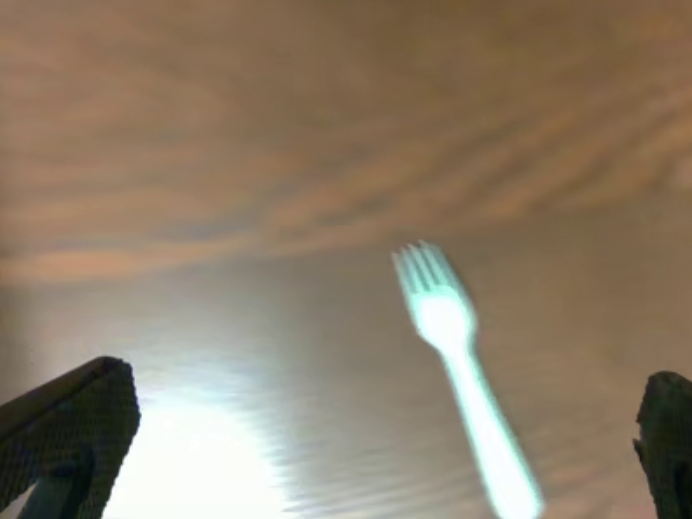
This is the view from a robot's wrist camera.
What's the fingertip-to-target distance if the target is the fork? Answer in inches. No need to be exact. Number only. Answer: 8
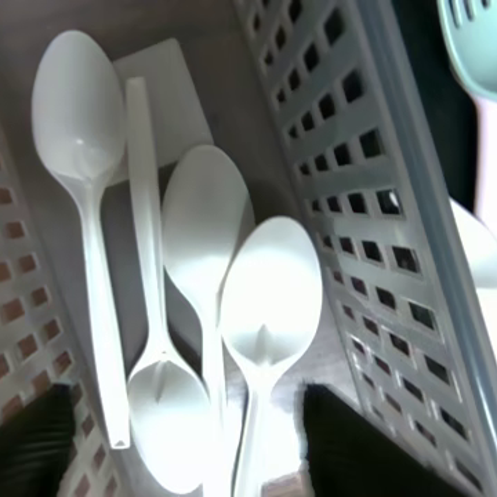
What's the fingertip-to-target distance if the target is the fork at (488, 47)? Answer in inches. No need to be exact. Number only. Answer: 6
